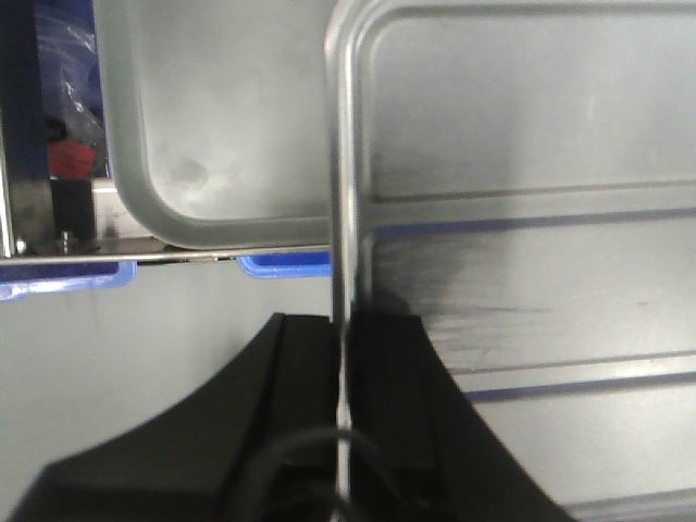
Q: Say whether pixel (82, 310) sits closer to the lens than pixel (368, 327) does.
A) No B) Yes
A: A
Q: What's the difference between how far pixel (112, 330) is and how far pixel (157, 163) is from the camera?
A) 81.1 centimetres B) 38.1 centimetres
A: A
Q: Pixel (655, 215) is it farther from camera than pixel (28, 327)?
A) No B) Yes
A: A
